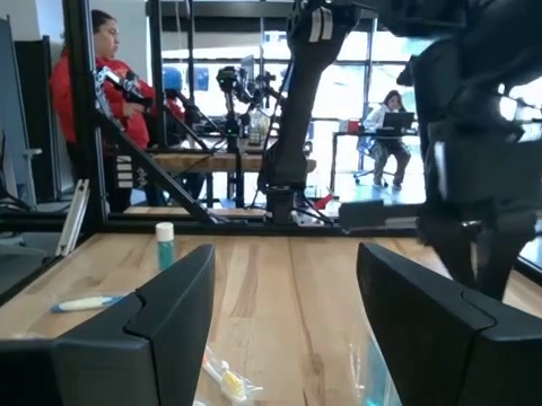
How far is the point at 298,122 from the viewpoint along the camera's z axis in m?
0.619

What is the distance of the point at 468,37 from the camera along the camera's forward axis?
250 mm

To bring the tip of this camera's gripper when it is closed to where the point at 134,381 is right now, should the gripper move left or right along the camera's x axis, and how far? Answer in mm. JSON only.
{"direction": "left", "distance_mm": 26}

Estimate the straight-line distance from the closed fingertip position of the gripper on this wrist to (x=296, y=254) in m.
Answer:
0.510

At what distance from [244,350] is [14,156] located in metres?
2.921

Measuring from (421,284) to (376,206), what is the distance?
19.2 cm

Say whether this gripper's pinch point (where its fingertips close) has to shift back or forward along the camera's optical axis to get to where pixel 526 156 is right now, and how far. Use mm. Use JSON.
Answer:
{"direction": "forward", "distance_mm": 124}

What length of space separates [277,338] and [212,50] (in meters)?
3.822

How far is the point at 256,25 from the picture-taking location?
370.7 cm

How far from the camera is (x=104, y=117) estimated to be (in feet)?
2.098

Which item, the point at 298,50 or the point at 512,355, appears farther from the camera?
the point at 298,50

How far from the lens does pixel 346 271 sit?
0.558m

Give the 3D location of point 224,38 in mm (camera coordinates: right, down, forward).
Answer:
(-483, -1689, 3725)

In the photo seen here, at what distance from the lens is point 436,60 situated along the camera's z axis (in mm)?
264

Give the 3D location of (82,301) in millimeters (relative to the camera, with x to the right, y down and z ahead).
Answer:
(-233, 122, 444)

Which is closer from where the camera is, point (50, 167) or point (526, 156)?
point (526, 156)

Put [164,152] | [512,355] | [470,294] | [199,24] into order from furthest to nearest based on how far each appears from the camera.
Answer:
[199,24] → [164,152] → [470,294] → [512,355]

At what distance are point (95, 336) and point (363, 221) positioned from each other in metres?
0.231

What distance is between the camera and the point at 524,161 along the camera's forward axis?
0.769ft

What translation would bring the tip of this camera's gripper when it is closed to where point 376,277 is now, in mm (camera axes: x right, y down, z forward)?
(20, 2, -15)

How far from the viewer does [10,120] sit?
2894 mm

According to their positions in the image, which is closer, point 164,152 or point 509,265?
point 509,265

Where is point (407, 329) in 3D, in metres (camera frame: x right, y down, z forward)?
(0.030, 0.028, 0.081)

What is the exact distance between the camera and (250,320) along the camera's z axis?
0.427 m

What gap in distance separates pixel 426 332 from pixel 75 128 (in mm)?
701

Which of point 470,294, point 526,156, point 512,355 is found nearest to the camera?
point 512,355

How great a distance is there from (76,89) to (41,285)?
341 millimetres
